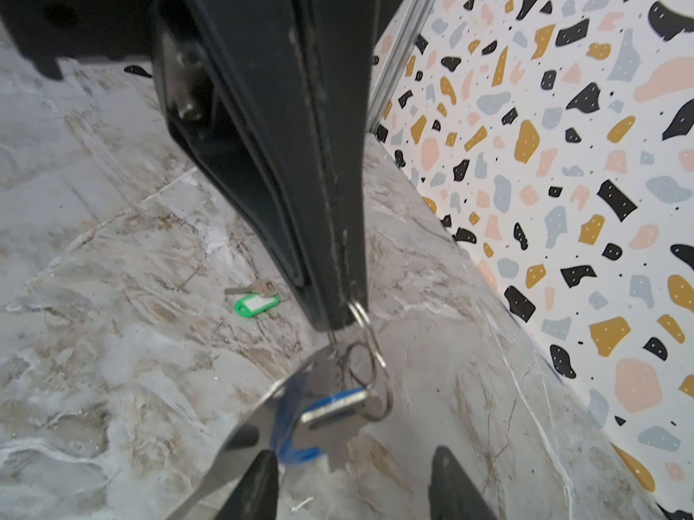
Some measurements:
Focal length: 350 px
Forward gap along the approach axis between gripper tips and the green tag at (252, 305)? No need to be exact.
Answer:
24 cm
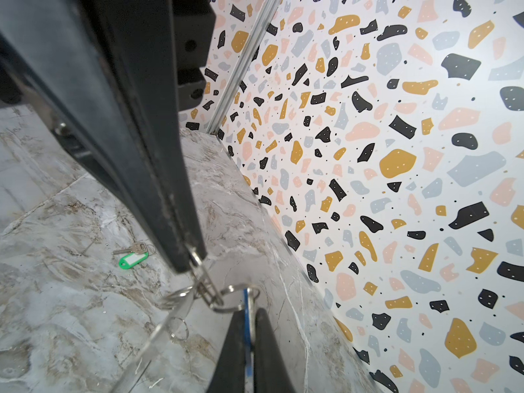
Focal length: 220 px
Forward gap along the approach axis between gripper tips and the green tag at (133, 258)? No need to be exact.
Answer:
23 cm
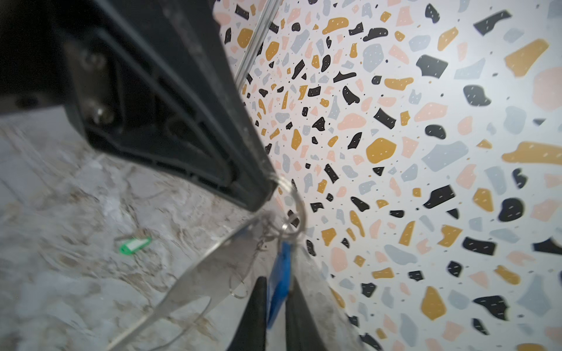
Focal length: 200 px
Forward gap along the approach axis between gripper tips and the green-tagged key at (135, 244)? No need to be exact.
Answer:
20 cm
